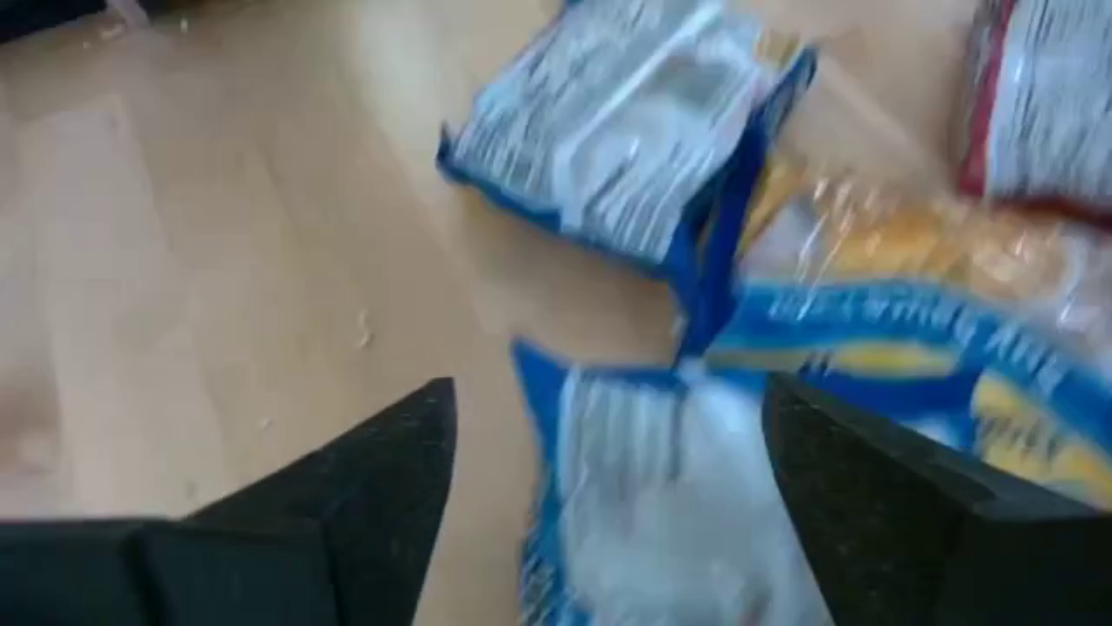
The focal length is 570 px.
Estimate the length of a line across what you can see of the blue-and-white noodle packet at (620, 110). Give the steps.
Physical size ≈ 9.4 cm
Edges: (518, 57), (754, 180)
Size in the image = √((754 - 518)² + (180 - 57)²) = 266 px
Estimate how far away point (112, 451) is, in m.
0.18
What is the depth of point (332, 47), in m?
0.25
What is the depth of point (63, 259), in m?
0.21
